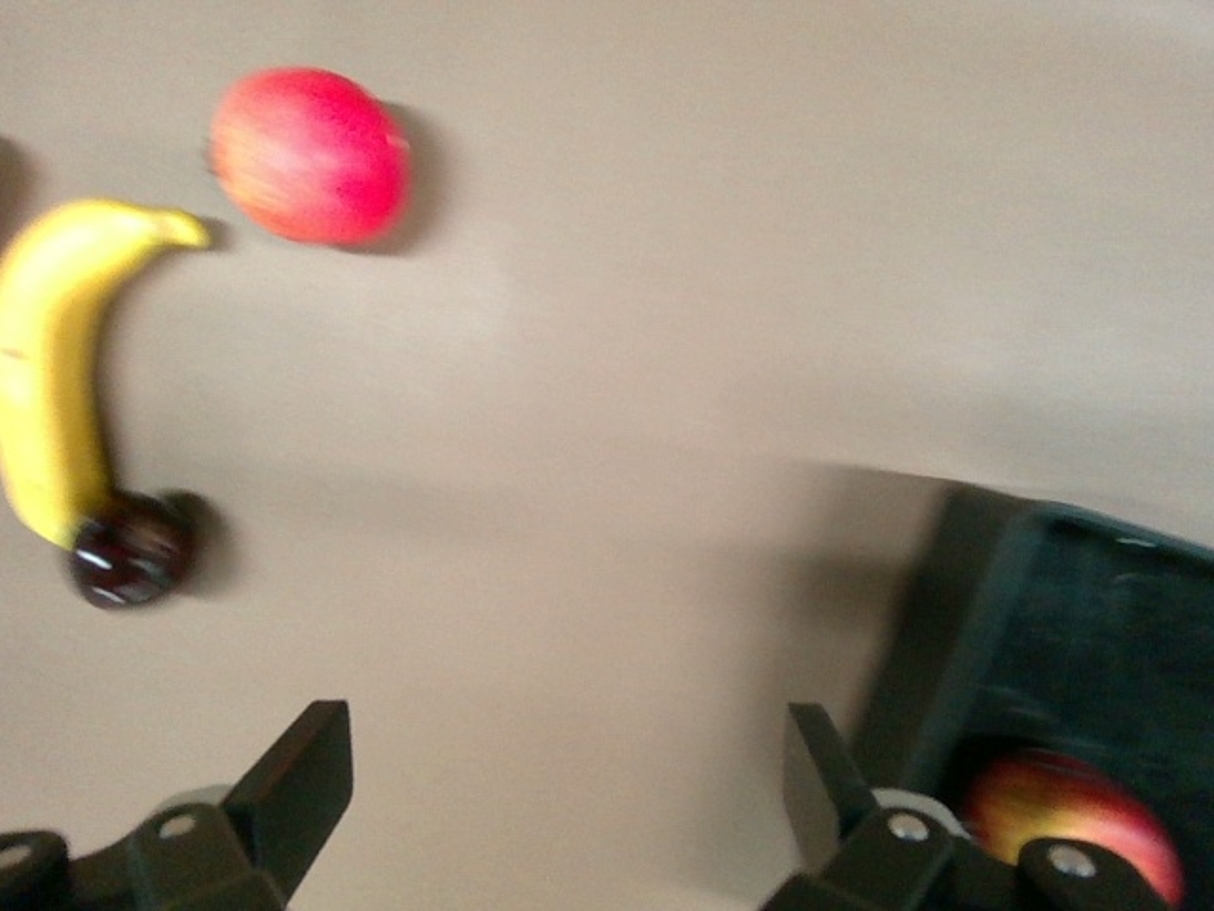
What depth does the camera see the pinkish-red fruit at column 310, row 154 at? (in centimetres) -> 30.2
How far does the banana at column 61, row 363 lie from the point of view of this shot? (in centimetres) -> 37.5
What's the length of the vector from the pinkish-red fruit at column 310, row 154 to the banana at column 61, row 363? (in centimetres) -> 19.1
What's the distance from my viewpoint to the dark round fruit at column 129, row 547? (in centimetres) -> 36.0
